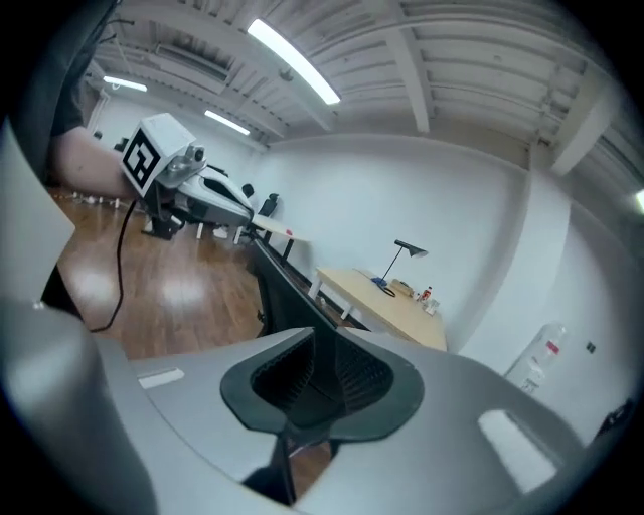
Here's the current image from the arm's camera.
<question>distance camera the point at (284, 244)
A. 561 centimetres
B. 303 centimetres
C. 88 centimetres
D. 163 centimetres</question>
<answer>B</answer>
<question>distance camera the point at (382, 316)
A. 42 centimetres
B. 149 centimetres
C. 79 centimetres</question>
<answer>C</answer>
<question>distance camera the point at (453, 285)
A. 289 centimetres
B. 132 centimetres
C. 1385 centimetres
D. 632 centimetres</question>
<answer>B</answer>
<question>distance camera the point at (281, 174)
A. 175 centimetres
B. 90 centimetres
C. 46 centimetres
D. 339 centimetres</question>
<answer>D</answer>
<question>distance camera the point at (211, 160)
A. 365 centimetres
B. 181 centimetres</question>
<answer>A</answer>
